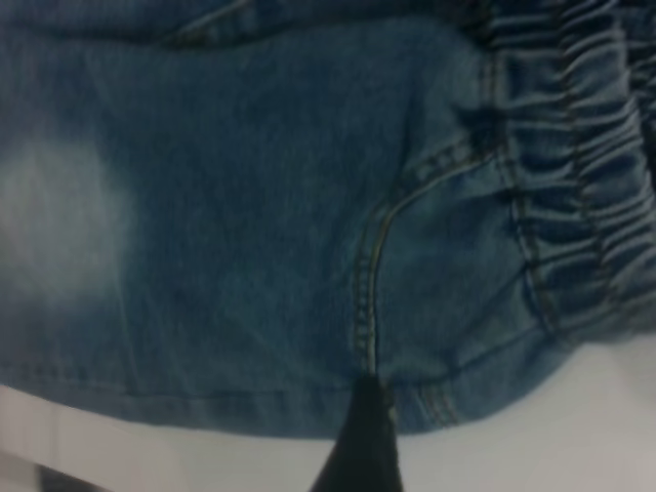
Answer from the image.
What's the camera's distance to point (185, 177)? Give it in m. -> About 0.311m.
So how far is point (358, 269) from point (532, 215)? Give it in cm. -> About 7.8cm.
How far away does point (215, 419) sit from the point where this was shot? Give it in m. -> About 0.338m.
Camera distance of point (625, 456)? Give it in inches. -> About 8.7in.
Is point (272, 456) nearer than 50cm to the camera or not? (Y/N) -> Y.
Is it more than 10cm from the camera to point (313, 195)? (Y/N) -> Y.
